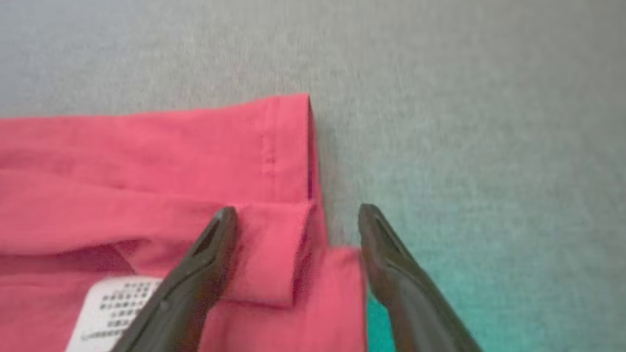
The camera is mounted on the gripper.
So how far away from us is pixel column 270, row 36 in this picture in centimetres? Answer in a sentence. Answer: The range from the camera to pixel column 270, row 36 is 17.0 cm.
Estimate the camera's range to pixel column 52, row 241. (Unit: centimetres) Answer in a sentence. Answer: Along the camera's viewing axis, pixel column 52, row 241 is 9.7 cm out.
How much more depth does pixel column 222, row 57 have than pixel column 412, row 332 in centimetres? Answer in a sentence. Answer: The range offset of pixel column 222, row 57 beyond pixel column 412, row 332 is 9.7 cm.
